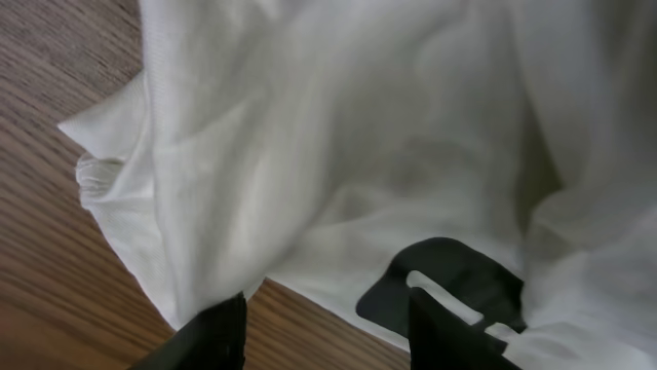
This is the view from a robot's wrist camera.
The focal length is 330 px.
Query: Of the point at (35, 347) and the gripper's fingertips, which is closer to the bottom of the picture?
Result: the point at (35, 347)
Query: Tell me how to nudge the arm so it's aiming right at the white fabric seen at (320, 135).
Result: left by 0.2cm, then up by 4.0cm
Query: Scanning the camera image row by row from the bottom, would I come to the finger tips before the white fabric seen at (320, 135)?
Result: yes
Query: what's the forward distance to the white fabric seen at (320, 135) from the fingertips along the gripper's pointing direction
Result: 3.2cm
